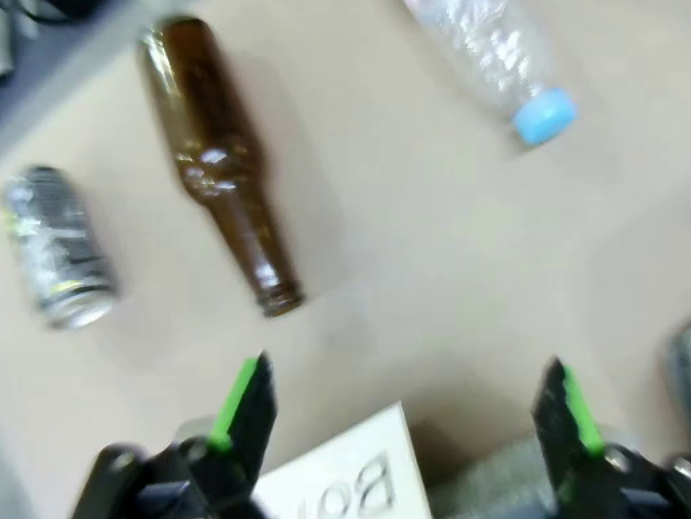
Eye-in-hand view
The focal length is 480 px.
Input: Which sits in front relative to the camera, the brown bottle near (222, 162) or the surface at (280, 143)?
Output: brown bottle near (222, 162)
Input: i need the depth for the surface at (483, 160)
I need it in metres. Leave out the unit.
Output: 0.248
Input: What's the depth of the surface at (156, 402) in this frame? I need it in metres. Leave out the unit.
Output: 0.257
